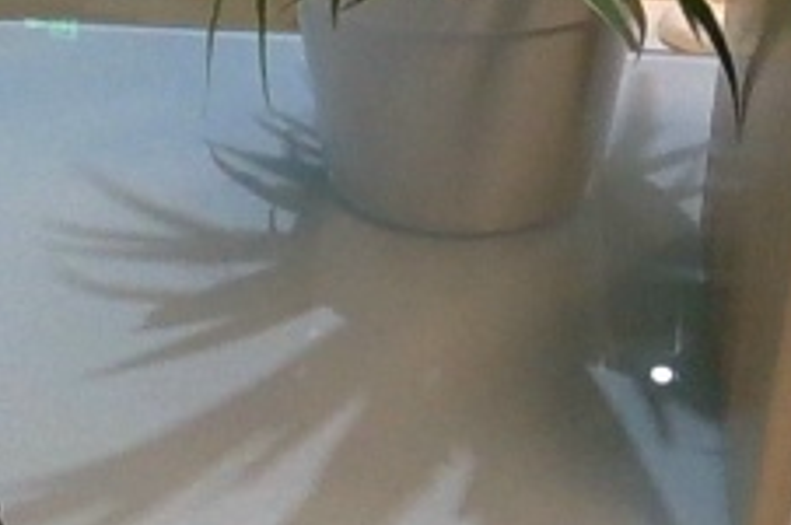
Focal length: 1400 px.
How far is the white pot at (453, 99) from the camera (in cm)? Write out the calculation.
Actual size ~ 13.9 cm
Opposite edges: (313, 112), (614, 112)
Size in pixels = 614 - 313 = 301 px
Distance from the camera = focal length * actual size / size in pixels = 1400 * 13.9 / 301 = 64.7 cm
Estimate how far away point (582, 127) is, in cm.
63.9
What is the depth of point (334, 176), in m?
0.683
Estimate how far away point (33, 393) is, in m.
0.555
